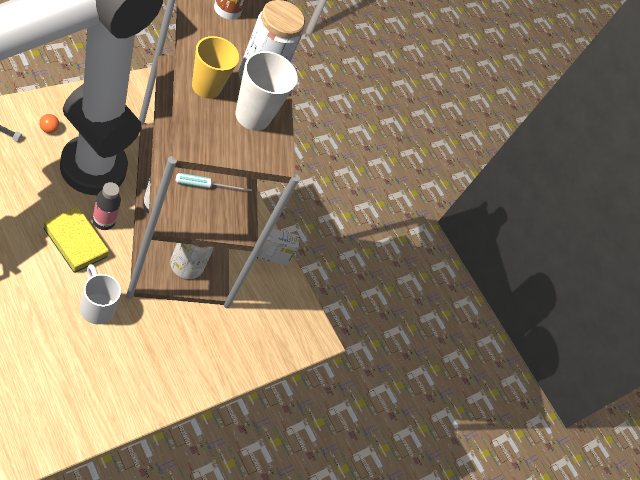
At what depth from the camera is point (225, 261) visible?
1730mm

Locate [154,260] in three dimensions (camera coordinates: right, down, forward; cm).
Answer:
(-32.8, 4.1, 167.9)

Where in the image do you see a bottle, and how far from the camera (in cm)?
[107,207], 162.8 cm

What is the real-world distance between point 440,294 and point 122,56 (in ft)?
5.980

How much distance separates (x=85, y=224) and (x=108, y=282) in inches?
5.86

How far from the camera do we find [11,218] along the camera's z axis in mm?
1644

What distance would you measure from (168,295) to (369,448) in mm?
1192

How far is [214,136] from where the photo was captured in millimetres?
1313

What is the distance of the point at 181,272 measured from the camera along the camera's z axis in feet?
5.438

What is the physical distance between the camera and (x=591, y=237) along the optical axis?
255.4 cm

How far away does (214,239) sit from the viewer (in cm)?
148.4

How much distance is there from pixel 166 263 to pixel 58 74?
152.1 cm

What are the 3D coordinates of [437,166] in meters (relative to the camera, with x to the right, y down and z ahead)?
(0.457, -0.286, 3.301)

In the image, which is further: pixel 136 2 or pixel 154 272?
pixel 154 272

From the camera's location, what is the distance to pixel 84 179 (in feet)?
5.574

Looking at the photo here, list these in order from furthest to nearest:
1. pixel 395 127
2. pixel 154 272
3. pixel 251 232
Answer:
pixel 395 127
pixel 154 272
pixel 251 232

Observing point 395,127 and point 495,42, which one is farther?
point 495,42

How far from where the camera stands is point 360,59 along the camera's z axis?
345.9 cm

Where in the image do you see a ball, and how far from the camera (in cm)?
(49, 123), 173.6 cm
